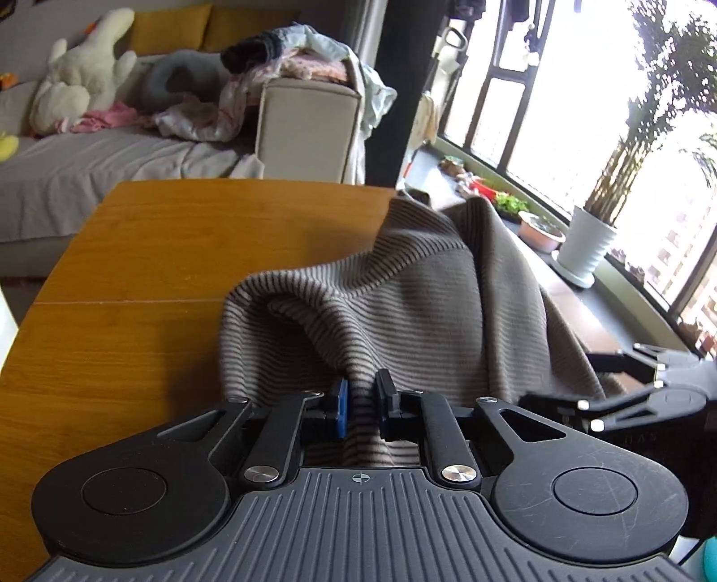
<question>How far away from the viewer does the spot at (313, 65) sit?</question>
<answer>68.8 cm</answer>
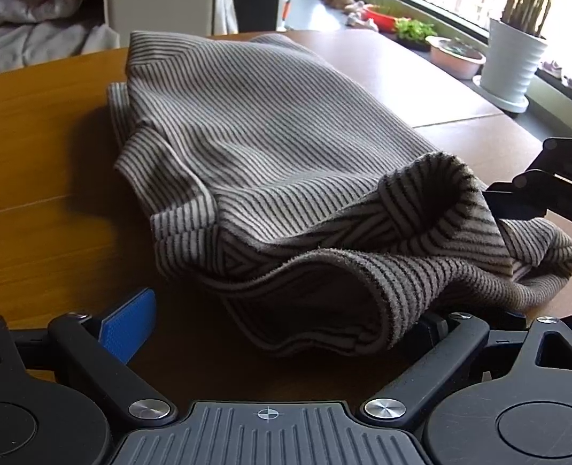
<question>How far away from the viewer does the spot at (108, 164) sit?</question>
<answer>25.7 cm</answer>
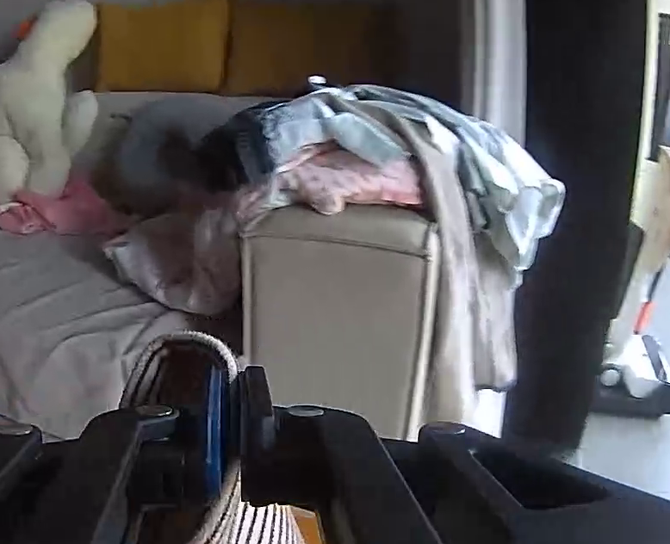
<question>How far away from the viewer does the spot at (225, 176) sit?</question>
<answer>90.5 cm</answer>
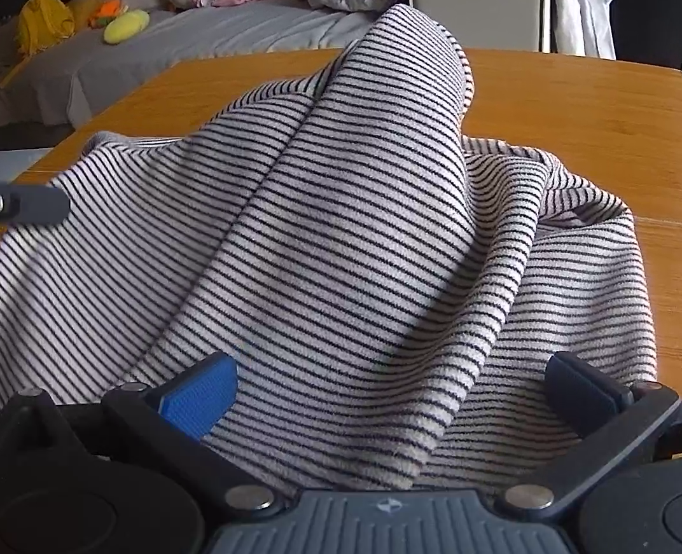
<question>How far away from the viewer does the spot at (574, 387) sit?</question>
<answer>10.7 cm</answer>
